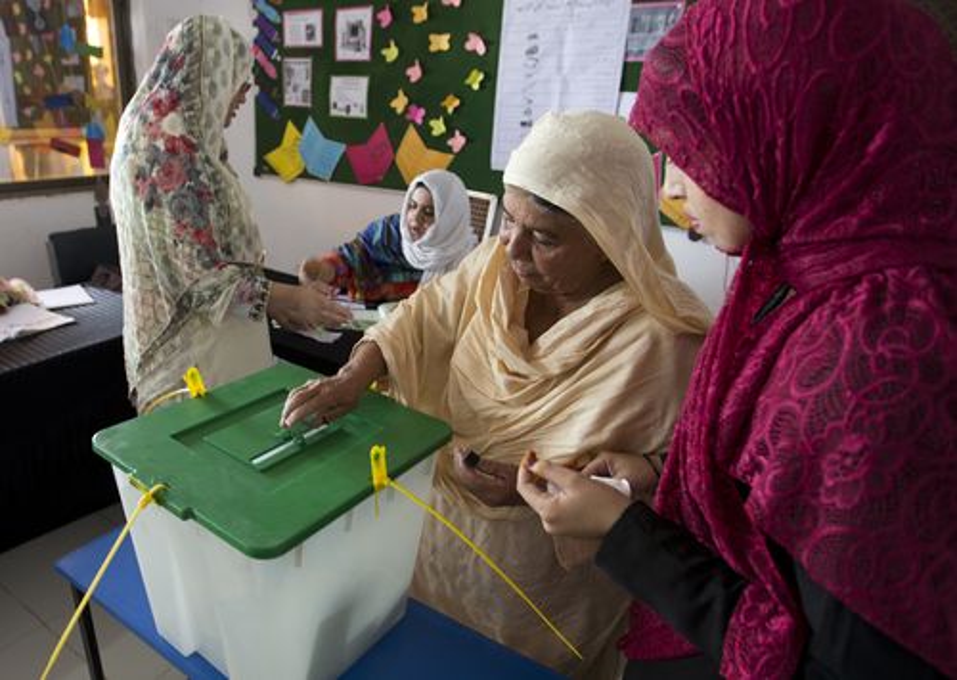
Operator: Identify the one closer to the camera: the green ballot box lid or the woman in floral headscarf near [194, 223].
Robot: The green ballot box lid
Operator: What is the distance between the camera and pixel [71, 479]?
Robot: 238 cm
Operator: What is the depth value of the woman in grey headscarf near [400, 244]?
Robot: 265 cm
Operator: Which is at less depth: pixel [835, 539] or the yellow zip tie seal near [387, 481]?
Robot: Pixel [835, 539]
Operator: What is the distance between the camera and pixel [598, 347]?
Robot: 124 cm
Operator: Please estimate how far the yellow zip tie seal near [387, 481] lies from the green ballot box lid near [267, 458].
Robot: 16 cm
Operator: How long would a straight line from the woman in floral headscarf near [194, 223] to the woman in grey headscarf near [400, 244] be?
Robot: 100 cm
Operator: Could you estimate how far pixel [531, 318] is from the camera?
Robot: 137 cm
